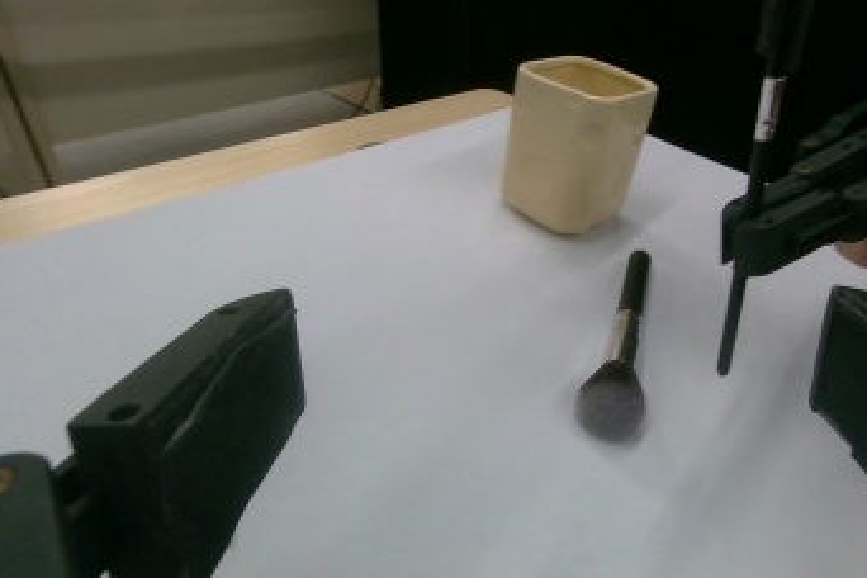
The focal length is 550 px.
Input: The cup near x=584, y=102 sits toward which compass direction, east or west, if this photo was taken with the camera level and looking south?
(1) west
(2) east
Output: 1
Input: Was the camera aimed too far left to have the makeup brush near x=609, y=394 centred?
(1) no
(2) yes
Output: 2
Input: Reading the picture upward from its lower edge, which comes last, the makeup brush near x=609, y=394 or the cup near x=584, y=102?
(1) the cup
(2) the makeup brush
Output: 1
